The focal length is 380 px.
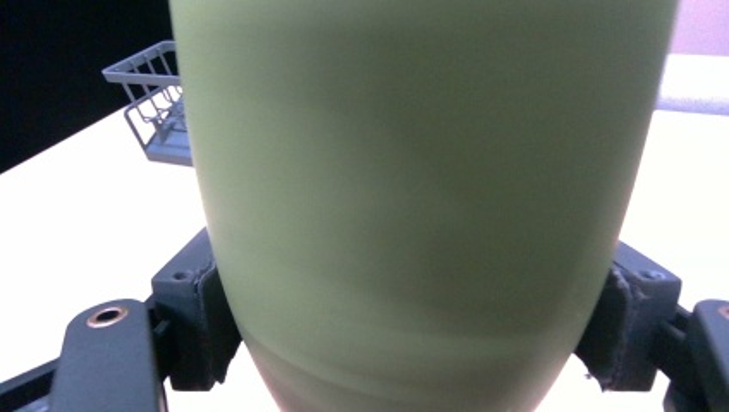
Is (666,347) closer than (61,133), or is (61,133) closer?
(666,347)

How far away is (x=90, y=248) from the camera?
0.332 metres

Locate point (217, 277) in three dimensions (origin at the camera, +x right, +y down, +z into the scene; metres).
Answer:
(-0.030, 0.015, 0.075)

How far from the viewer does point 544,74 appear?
39 millimetres

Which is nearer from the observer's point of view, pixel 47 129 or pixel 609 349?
pixel 609 349

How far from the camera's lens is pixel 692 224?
28.0 centimetres

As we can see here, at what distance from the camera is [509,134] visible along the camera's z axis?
0.136 feet

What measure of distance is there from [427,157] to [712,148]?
441 millimetres

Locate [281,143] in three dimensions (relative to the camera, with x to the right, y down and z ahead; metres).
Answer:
(-0.010, -0.008, 0.045)

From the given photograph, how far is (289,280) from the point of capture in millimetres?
54

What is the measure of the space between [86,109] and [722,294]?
4.477 ft

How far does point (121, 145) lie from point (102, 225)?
162mm

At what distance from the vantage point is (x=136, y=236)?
1.103ft

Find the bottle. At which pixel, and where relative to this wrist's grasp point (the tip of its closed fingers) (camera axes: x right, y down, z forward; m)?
[422,198], offset (-0.002, -0.007, -0.068)

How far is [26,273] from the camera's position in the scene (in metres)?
0.316

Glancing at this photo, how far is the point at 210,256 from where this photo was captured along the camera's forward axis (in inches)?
3.08

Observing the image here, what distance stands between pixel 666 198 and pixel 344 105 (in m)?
0.361

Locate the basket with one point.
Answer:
(150, 103)
